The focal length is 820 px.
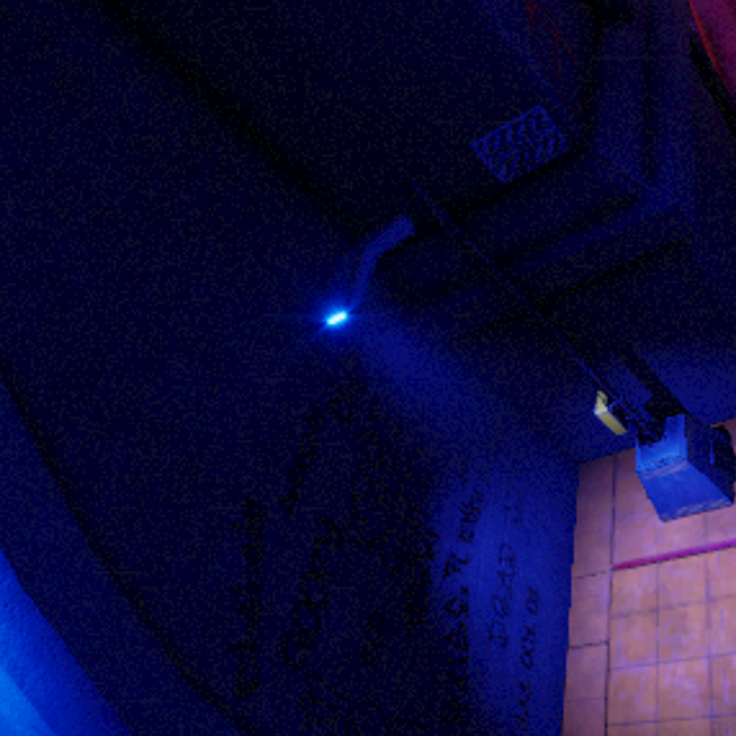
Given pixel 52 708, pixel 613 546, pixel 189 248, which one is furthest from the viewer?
pixel 613 546

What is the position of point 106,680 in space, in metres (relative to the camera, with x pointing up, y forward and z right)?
(-2.21, 6.00, -1.77)

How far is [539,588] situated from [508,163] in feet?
17.7

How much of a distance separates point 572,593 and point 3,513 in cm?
754

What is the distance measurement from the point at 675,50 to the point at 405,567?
6.73m

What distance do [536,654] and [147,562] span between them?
5355 millimetres

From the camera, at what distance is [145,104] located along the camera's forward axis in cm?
853

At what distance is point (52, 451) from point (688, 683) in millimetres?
7161

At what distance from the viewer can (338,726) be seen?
24.8 ft

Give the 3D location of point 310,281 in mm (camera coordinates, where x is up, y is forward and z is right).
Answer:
(897, 9322, -547)

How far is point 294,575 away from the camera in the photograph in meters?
7.83

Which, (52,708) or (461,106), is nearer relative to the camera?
(52,708)

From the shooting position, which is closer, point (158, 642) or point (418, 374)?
point (158, 642)

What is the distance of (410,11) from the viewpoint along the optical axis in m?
7.86

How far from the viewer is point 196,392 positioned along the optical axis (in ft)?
25.5

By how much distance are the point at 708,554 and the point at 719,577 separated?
1.21 feet

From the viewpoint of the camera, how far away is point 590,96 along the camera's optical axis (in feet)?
29.6

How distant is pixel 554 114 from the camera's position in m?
8.27

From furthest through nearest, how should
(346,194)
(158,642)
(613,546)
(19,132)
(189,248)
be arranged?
1. (613,546)
2. (346,194)
3. (189,248)
4. (19,132)
5. (158,642)

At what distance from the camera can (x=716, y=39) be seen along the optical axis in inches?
638

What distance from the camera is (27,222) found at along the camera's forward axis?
7229mm

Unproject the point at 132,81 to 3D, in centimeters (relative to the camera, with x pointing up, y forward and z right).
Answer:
(265, 852, -211)

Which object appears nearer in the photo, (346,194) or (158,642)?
(158,642)
